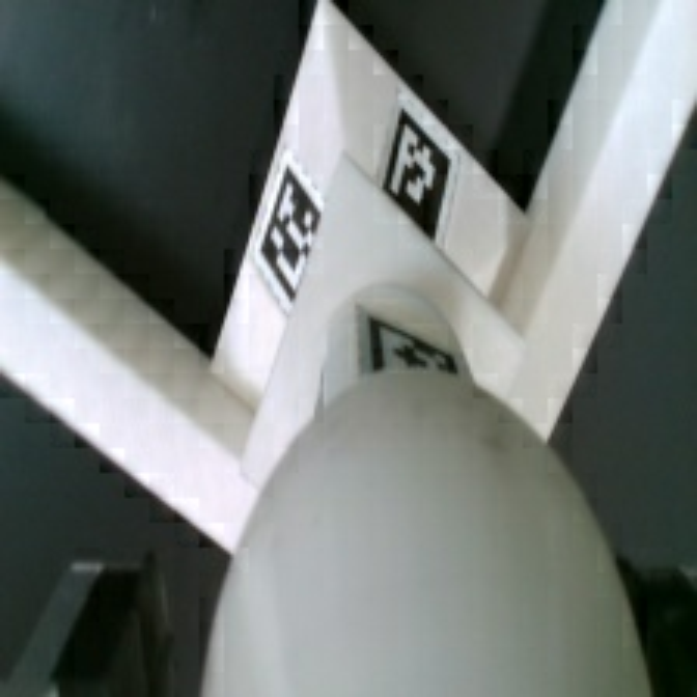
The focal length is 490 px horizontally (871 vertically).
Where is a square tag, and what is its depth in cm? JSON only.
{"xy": [418, 172], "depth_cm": 16.2}
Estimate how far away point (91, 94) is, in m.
0.17
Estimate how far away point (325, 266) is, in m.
0.12
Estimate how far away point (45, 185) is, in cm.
17.3
